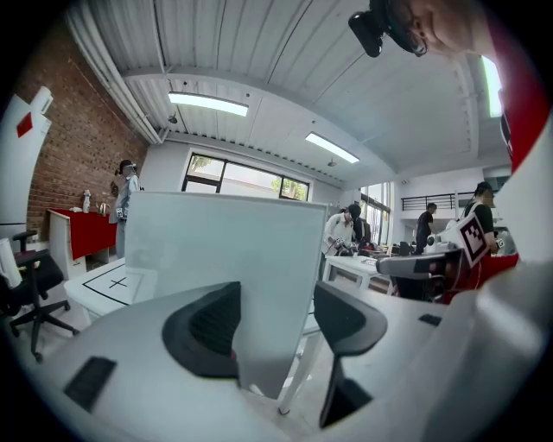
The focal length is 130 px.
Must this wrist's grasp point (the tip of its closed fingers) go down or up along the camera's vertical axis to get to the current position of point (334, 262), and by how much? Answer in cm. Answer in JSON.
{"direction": "down", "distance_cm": 40.1}

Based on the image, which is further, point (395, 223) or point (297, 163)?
point (395, 223)

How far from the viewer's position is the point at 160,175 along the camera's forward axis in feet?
7.46

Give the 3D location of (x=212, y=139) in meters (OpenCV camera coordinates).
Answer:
(-1.558, -1.956, 2.632)

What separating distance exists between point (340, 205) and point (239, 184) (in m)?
3.39

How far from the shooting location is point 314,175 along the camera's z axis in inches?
146.79

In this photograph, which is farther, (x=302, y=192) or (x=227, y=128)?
(x=302, y=192)

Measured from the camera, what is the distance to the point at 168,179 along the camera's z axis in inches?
93.34

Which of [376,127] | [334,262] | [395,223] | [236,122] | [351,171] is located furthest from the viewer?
[395,223]

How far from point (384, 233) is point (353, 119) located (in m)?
6.30

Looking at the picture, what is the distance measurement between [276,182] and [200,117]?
246.5cm

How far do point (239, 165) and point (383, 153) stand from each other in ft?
11.31

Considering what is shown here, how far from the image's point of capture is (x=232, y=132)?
242.4 cm

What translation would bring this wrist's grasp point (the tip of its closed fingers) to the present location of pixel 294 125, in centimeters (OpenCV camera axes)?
(28.8, -181.0, 196.4)

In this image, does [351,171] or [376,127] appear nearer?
[376,127]

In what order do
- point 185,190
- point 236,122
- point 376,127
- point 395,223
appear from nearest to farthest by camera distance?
point 376,127
point 236,122
point 185,190
point 395,223

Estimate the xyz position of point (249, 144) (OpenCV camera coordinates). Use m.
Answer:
(-0.699, -1.855, 2.858)

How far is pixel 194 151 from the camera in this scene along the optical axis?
8.898ft

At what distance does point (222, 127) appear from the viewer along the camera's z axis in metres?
2.25

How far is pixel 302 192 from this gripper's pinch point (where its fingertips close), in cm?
404.3

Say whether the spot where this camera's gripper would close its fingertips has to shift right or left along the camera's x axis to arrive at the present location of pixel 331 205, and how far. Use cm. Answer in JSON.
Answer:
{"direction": "right", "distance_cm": 150.3}

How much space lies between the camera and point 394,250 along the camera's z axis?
47.57 inches

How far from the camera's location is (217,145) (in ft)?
8.80

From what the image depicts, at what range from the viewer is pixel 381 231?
5.56 meters

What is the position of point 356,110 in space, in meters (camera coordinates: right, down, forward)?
(1.165, -1.642, 1.417)

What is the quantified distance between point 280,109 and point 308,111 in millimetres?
544

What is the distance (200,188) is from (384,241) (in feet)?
26.99
